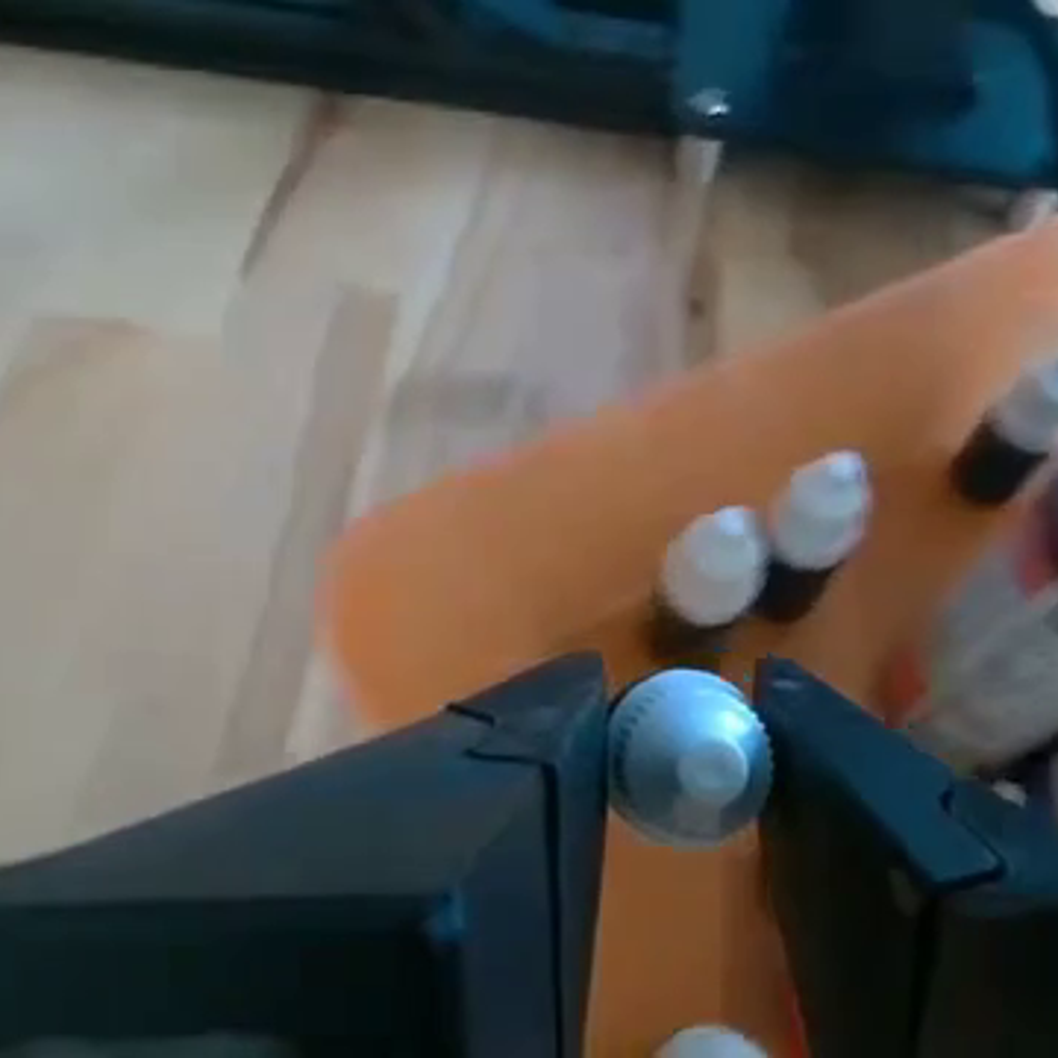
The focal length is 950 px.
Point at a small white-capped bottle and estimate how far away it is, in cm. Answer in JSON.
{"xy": [689, 736], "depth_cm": 8.9}
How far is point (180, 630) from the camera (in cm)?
19.3
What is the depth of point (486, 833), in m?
0.055
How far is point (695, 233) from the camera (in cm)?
27.2
